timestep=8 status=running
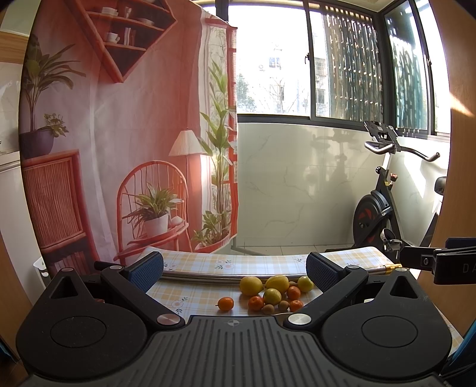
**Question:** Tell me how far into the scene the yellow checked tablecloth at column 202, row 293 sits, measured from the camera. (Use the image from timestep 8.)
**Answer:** Around 56.7 centimeters.

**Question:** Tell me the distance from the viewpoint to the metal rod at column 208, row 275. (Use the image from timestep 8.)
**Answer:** Its depth is about 60.9 centimeters.

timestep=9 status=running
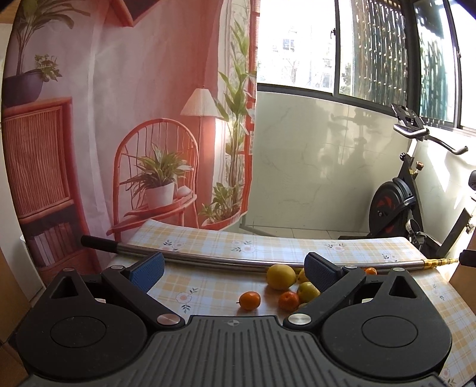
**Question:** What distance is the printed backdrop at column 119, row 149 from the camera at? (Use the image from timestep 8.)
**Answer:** I'd estimate 73.4 centimeters.

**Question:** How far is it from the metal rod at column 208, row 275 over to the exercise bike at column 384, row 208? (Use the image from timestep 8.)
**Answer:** My estimate is 117.8 centimeters.

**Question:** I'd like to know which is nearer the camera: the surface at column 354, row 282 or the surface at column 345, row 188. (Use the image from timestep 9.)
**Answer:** The surface at column 354, row 282 is in front.

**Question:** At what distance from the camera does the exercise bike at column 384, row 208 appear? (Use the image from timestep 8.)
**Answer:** Looks like 117.3 centimeters.

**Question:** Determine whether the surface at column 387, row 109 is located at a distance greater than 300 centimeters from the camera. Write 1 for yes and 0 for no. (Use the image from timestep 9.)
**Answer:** 0

